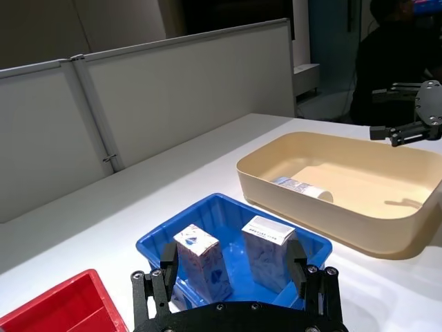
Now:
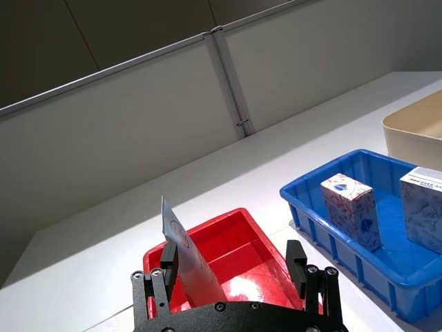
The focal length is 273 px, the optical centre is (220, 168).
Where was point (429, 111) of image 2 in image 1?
[273, 155]
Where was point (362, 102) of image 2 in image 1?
[226, 140]
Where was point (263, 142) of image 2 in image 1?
[132, 180]
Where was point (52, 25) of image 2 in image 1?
out of view
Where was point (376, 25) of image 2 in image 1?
[235, 73]
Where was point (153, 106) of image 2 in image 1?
out of view
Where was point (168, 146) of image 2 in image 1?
[13, 187]
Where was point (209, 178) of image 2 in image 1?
[66, 225]
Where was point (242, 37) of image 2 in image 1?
[106, 69]
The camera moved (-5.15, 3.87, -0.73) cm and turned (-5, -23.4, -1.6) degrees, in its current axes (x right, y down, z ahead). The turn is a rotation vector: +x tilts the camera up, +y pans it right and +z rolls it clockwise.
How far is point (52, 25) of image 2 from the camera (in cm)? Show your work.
In image 1: out of view, so can't triangulate
Depth ≈ 300.9 cm
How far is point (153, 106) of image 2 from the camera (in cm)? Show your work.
In image 1: out of view, so can't triangulate
Depth ≈ 79.6 cm
